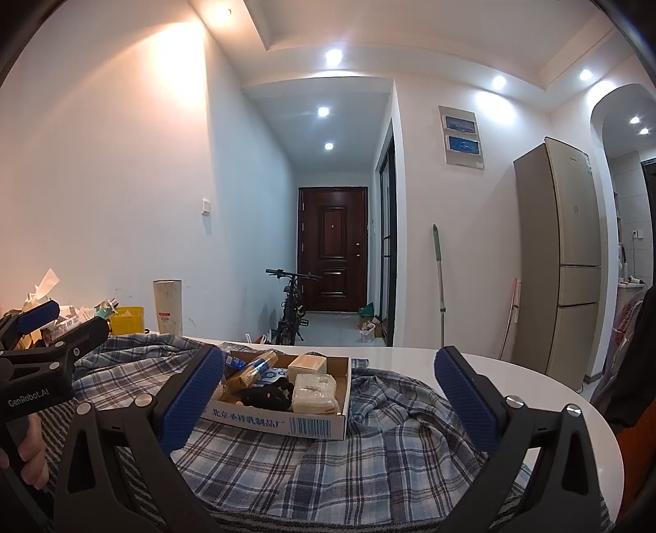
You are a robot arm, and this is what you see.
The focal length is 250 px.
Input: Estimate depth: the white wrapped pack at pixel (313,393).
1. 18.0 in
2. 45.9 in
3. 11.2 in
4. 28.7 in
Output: 3.
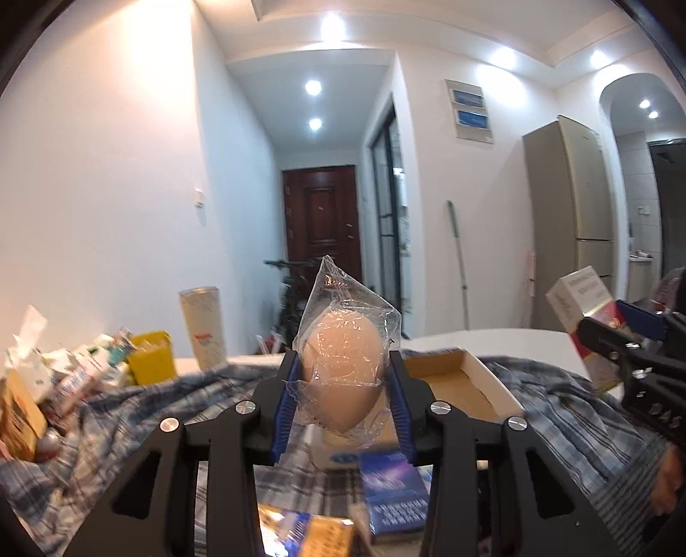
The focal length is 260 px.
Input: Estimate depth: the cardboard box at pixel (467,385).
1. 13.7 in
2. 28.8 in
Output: 1.
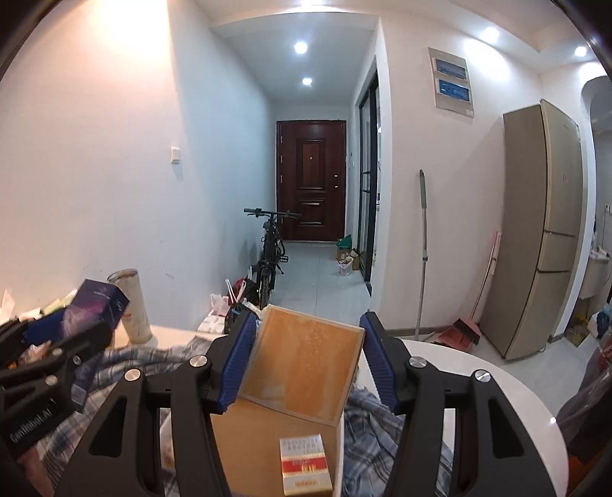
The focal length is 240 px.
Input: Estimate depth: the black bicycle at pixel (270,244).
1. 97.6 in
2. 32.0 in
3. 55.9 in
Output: 1.
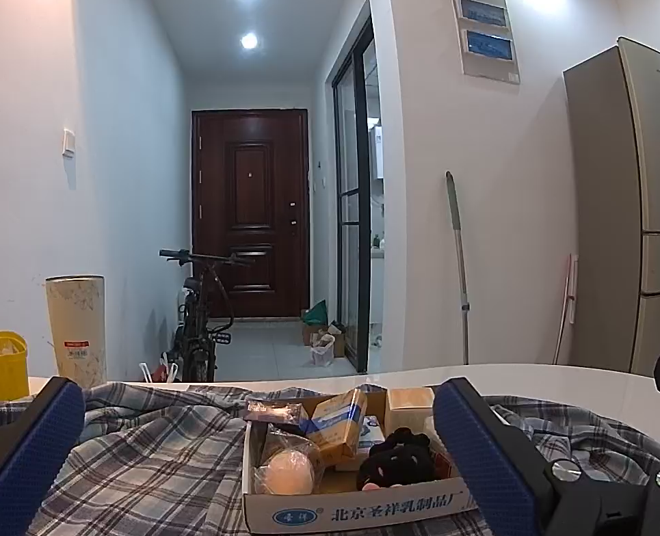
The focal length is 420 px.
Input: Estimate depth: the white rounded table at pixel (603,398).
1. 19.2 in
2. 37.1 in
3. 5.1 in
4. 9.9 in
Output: 1.
